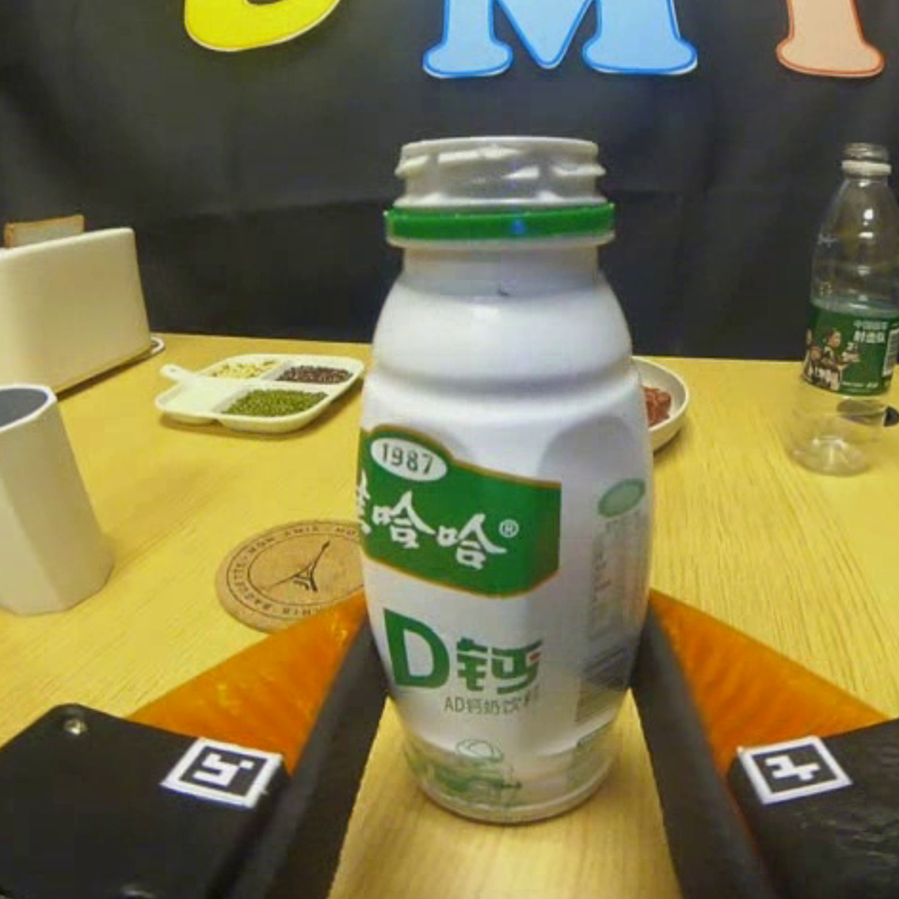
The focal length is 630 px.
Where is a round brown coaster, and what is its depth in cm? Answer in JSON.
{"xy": [294, 572], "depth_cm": 28.4}
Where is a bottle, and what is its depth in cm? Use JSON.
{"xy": [505, 452], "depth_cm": 9.1}
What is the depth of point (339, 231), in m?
0.860
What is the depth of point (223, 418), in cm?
49.7
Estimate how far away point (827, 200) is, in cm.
76.8
